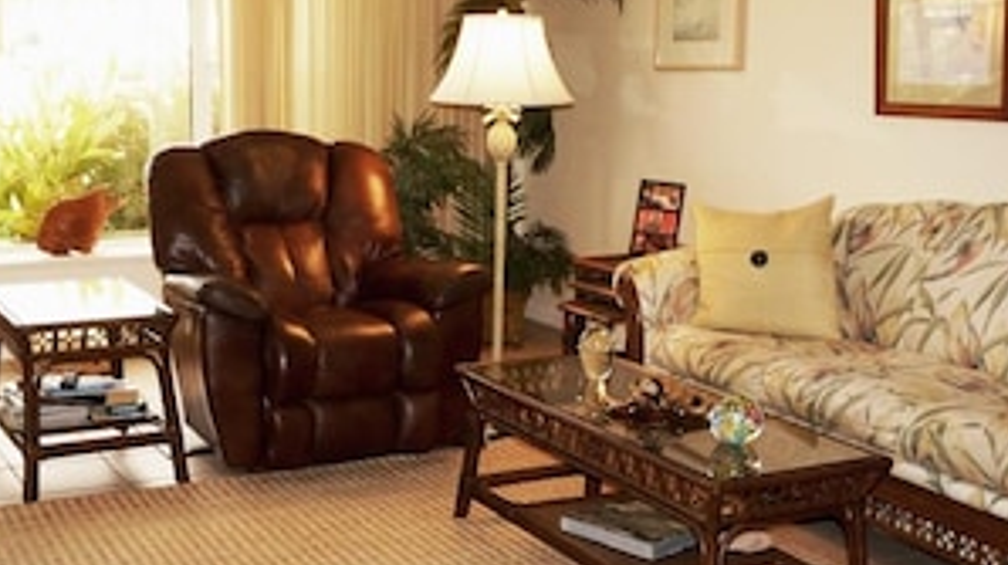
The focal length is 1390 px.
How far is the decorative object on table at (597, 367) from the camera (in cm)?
376.4
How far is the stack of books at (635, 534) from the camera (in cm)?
351.6
